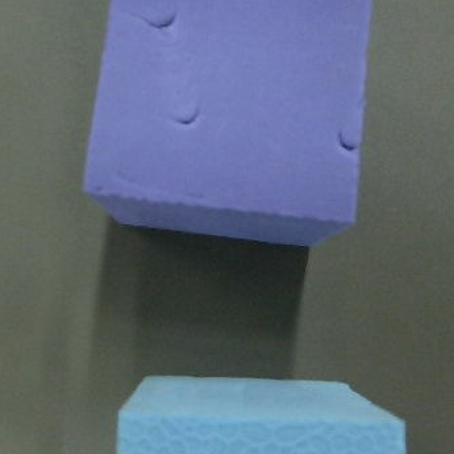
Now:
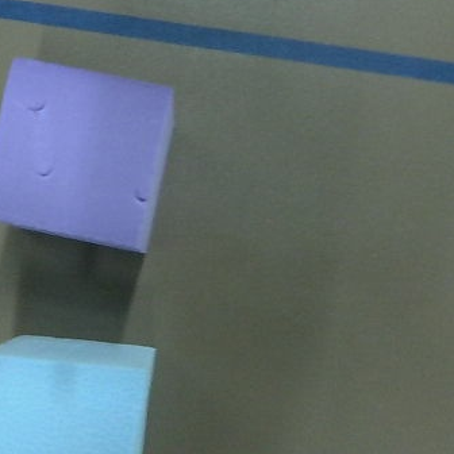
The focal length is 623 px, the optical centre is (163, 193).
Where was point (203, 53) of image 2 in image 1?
out of view
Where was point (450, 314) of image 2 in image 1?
out of view
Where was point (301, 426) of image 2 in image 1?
out of view
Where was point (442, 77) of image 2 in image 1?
out of view
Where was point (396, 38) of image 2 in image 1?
out of view
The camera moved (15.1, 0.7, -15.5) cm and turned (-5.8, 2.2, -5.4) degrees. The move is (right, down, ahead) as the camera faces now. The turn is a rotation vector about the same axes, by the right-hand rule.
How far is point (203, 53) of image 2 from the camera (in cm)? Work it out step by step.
Same point in image 1: out of view, so can't triangulate
Estimated depth: about 35.7 cm
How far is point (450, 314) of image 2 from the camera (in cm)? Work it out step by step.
Same point in image 1: out of view, so can't triangulate
Estimated depth: about 34.3 cm
